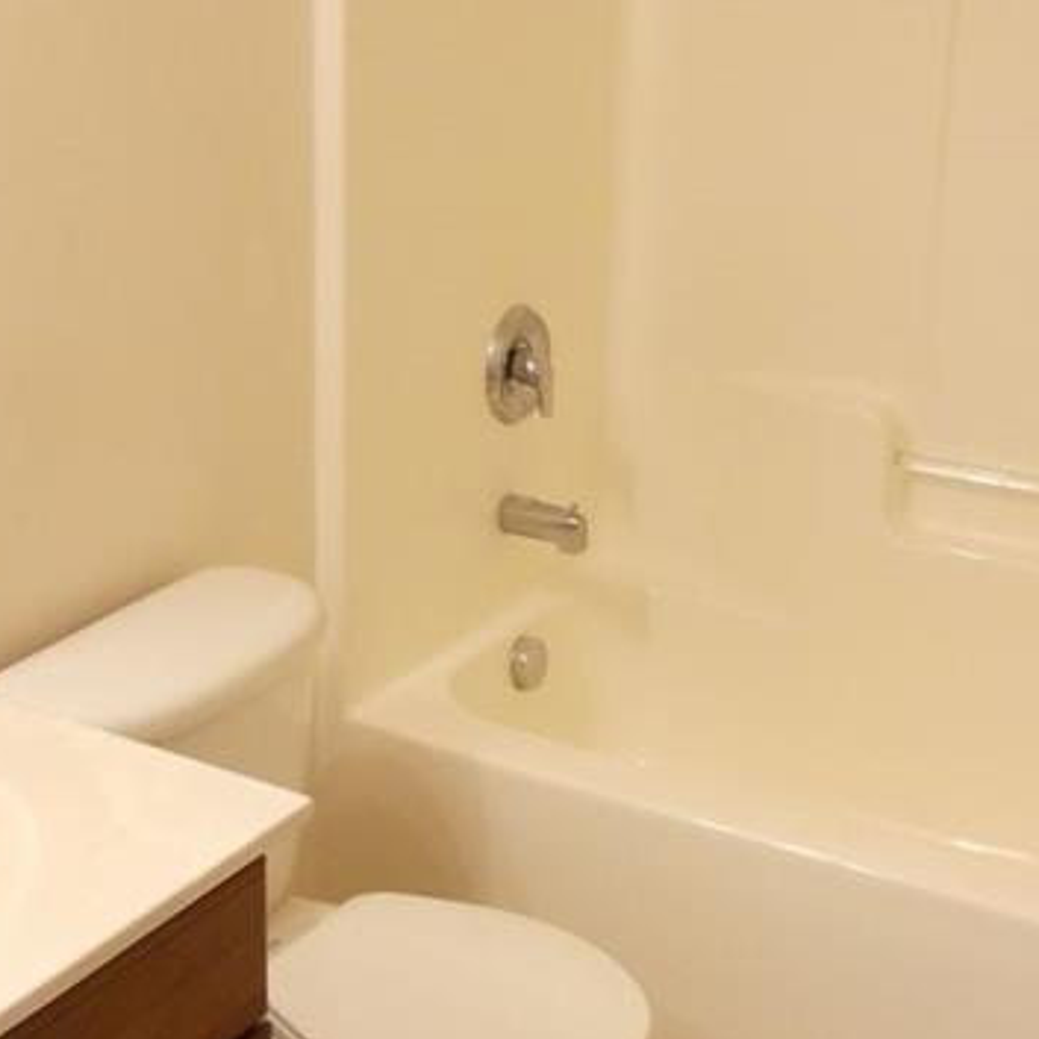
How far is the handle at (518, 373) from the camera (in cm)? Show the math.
Opposite edges: (517, 305), (516, 425)
Real size ≈ 18.4 cm
Size in the image = √((517 − 516)² + (425 − 305)²) = 120 px
Focal length ≈ 1830 px
Depth = focal length × real size / size in the image = 1830 × 18.4 / 120 = 280.6 cm
